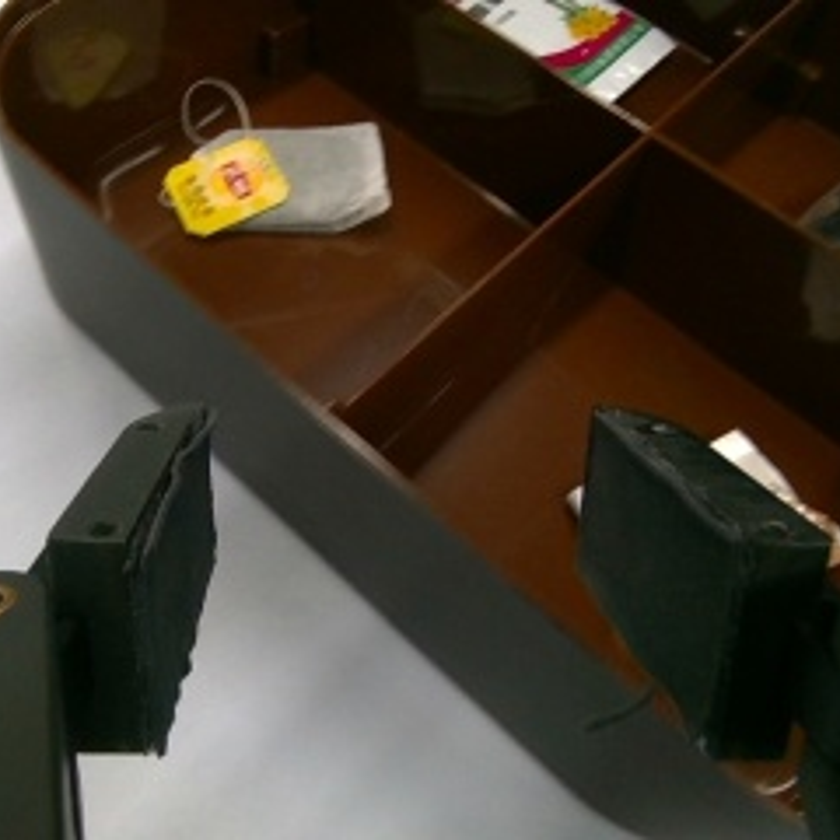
How much is the width of the yellow-tagged tea bag @ [225, 183]?
Answer:
3.2 cm.
